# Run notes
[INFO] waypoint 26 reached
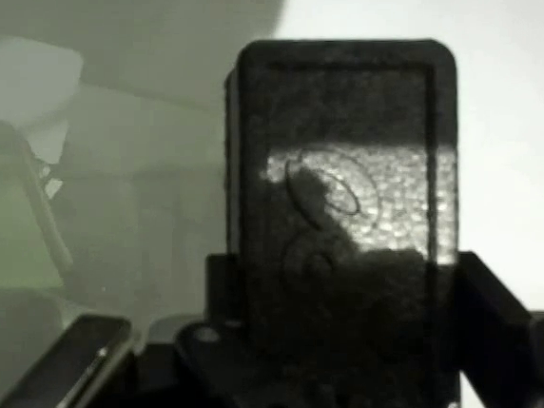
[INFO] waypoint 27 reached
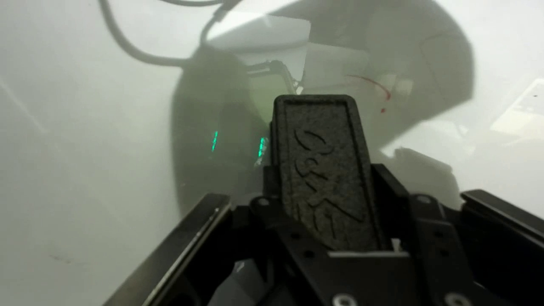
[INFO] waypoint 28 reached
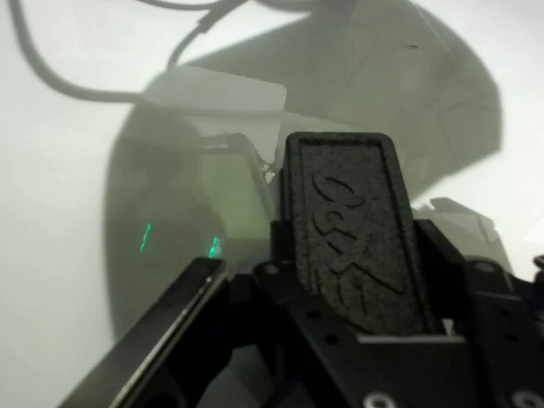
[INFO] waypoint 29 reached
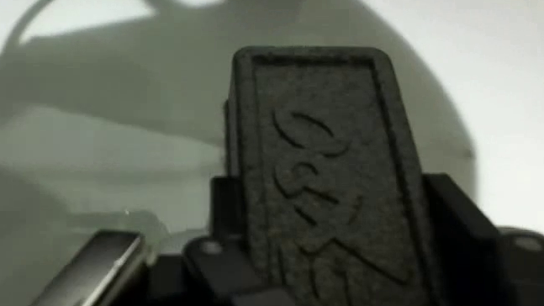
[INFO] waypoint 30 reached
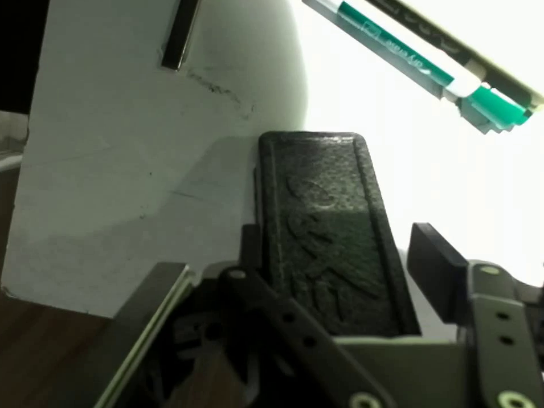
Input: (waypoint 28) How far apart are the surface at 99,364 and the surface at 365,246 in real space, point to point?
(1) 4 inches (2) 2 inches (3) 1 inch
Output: (1)
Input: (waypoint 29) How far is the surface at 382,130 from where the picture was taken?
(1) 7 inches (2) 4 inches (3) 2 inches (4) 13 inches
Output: (1)
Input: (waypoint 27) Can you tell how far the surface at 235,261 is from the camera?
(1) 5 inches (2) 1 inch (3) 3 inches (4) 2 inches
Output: (1)
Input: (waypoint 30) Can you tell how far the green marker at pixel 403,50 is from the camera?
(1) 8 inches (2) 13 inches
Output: (1)
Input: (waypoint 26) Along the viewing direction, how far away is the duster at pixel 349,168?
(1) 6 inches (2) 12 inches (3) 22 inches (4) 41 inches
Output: (1)
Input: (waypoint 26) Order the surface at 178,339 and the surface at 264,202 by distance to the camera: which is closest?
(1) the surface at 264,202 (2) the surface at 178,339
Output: (2)
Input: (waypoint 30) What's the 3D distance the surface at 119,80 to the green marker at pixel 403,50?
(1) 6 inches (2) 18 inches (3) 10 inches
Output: (1)
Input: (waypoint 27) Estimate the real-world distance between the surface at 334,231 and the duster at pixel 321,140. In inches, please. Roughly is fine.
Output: 2 inches.
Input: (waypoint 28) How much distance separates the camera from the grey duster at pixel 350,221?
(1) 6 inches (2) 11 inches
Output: (1)
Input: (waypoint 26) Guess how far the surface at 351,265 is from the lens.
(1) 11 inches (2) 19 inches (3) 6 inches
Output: (3)
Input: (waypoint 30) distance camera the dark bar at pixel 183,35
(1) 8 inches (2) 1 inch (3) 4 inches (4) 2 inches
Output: (1)
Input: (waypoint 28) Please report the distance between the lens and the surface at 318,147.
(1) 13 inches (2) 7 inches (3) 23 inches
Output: (2)
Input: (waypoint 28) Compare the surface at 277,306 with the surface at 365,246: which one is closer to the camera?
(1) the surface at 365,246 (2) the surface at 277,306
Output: (2)
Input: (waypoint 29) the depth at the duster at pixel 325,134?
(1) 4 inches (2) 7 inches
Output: (2)
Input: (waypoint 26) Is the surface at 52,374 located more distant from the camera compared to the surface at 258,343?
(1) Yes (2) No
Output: (2)
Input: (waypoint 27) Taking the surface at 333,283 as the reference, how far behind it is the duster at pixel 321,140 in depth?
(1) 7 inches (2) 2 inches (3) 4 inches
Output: (3)
